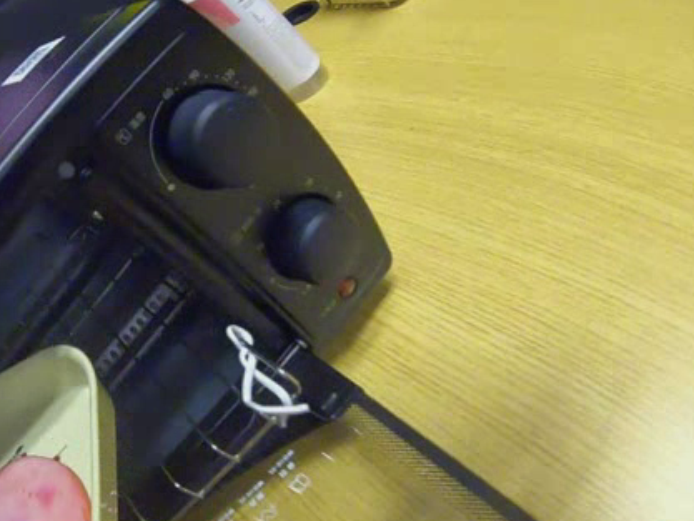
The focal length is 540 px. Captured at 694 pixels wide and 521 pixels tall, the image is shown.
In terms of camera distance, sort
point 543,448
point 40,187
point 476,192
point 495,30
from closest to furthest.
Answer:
point 40,187 < point 543,448 < point 476,192 < point 495,30

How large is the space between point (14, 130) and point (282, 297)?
127 millimetres

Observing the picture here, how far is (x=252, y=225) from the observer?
0.646 ft

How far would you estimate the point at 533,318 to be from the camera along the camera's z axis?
0.247 metres

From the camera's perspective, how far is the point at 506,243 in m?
0.278

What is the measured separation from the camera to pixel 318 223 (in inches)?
8.05

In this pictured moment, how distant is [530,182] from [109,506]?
0.887 feet

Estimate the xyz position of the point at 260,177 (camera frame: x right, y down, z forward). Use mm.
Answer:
(-26, -31, 174)

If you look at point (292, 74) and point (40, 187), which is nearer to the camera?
point (40, 187)

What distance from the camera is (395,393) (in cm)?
25.4

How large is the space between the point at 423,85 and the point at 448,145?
0.250 ft

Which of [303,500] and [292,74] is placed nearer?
[303,500]

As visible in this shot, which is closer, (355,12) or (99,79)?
(99,79)

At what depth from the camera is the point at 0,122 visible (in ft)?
0.492

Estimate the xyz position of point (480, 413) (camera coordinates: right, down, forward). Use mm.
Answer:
(64, 71, 231)

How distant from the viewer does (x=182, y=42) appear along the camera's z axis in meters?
0.154

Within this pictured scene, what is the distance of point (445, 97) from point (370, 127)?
6.1cm

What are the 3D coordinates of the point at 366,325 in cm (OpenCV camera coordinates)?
(1.1, 3.7, 28.4)

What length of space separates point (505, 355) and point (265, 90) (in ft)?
0.528

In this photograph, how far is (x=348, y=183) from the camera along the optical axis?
8.97 inches

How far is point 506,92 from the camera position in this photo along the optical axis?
339mm

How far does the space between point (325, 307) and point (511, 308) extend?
0.092m

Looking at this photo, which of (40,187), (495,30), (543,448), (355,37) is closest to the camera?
(40,187)
